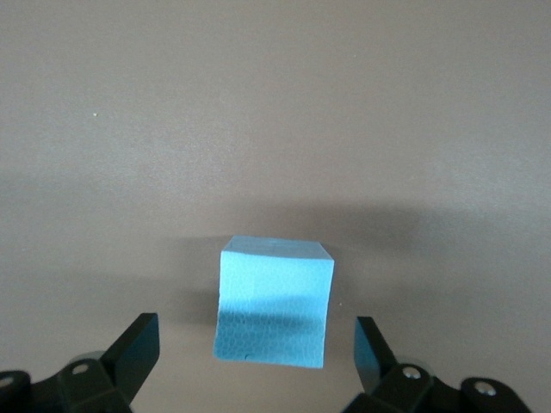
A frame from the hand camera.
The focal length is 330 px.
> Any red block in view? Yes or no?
No.
